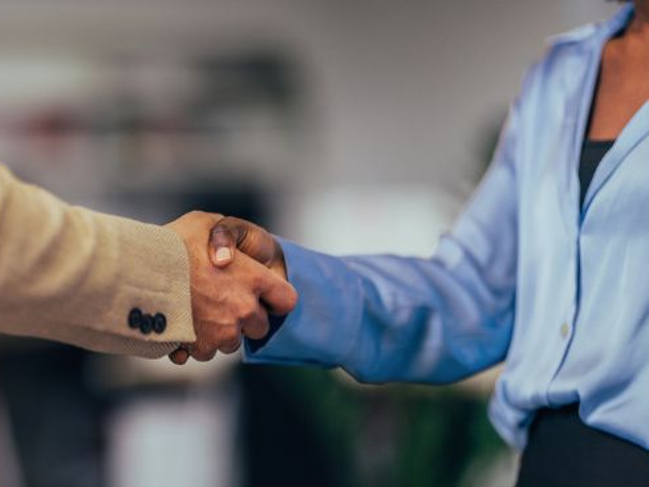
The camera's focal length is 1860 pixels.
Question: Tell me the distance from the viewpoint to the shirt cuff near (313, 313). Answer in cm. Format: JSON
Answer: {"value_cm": 167.6}

